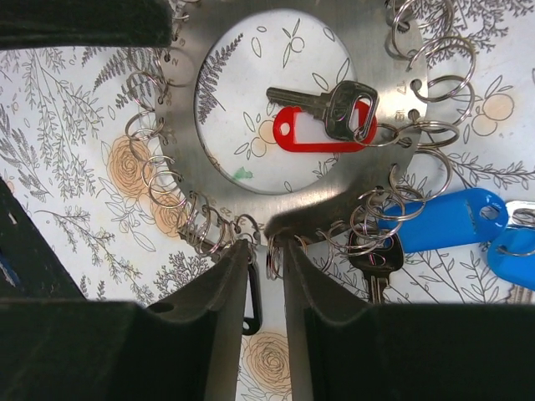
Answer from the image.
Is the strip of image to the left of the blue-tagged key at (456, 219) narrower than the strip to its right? no
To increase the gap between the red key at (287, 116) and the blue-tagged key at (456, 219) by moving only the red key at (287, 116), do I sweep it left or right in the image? left
